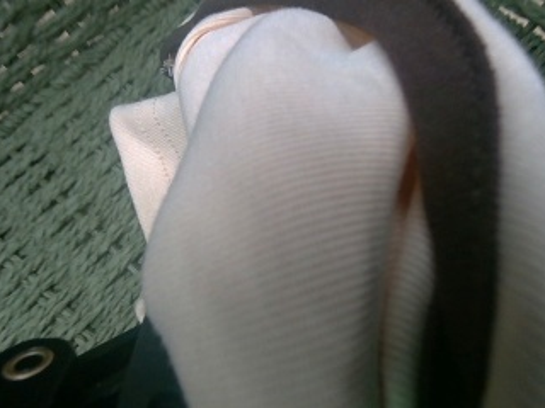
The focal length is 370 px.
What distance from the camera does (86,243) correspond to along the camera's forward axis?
13.6cm

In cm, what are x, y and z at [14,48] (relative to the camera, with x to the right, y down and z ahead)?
(-9.0, -5.4, 13.2)

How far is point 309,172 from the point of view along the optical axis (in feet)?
0.179

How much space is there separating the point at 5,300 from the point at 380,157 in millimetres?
137

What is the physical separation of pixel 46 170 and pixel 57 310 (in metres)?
0.052

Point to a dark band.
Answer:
(457, 170)

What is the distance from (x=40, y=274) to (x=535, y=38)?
22.0 centimetres

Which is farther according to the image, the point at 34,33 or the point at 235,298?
the point at 34,33

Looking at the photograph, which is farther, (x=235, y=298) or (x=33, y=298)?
(x=33, y=298)

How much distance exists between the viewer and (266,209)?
0.178ft

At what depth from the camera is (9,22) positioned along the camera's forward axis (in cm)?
12.5

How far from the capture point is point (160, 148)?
0.108 m

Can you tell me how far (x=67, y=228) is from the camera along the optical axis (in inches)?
5.42

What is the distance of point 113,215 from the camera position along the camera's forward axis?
0.454 ft

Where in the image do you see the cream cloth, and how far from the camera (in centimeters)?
(285, 211), 5.4 centimeters

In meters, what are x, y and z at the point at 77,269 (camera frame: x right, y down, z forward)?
(-0.068, 0.023, 0.133)

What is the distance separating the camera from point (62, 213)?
0.451 ft

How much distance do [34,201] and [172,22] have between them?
0.093 m

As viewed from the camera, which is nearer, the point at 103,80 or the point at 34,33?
the point at 34,33
